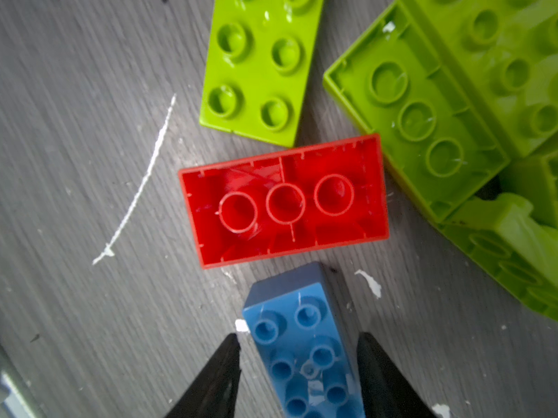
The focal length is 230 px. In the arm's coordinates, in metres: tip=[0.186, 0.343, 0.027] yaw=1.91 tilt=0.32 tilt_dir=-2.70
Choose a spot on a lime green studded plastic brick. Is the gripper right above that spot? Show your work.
Lime green studded plastic brick: at (263, 32)
Spot straight below the gripper: (298, 344)
Gap right in the picture ≈ -0.010 m
Gap up in the picture ≈ 0.103 m
Picture right, in the arm's axes = (cos(yaw), sin(yaw)) = (cos(1.91), sin(1.91)) = (-0.333, 0.943)
Picture up, in the arm's axes = (-sin(yaw), cos(yaw)) = (-0.943, -0.333)
Move = gap right × picture right + gap up × picture up = -0.010 × (-0.333, 0.943) + 0.103 × (-0.943, -0.333) = (-0.094, -0.044) m
Goal = tip + move = (0.186, 0.343) + (-0.094, -0.044) = (0.092, 0.299) m
Distance to move = √((-0.094)² + (-0.044)²) = 0.104 m
Lined up (within 0.02 m)? 0.104 ≥ 0.02, so no
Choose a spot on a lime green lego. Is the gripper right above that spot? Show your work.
Lime green lego: at (402, 96)
Spot straight below the gripper: (298, 344)
Gap right in the picture ≈ 0.037 m
Gap up in the picture ≈ 0.089 m
Picture right, in the arm's axes = (cos(yaw), sin(yaw)) = (cos(1.91), sin(1.91)) = (-0.333, 0.943)
Picture up, in the arm's axes = (-sin(yaw), cos(yaw)) = (-0.943, -0.333)
Move = gap right × picture right + gap up × picture up = 0.037 × (-0.333, 0.943) + 0.089 × (-0.943, -0.333) = (-0.096, 0.005) m
Goal = tip + move = (0.186, 0.343) + (-0.096, 0.005) = (0.090, 0.348) m
Distance to move = √((-0.096)² + 0.005²) = 0.096 m
Lined up (within 0.02 m)? 0.096 ≥ 0.02, so no
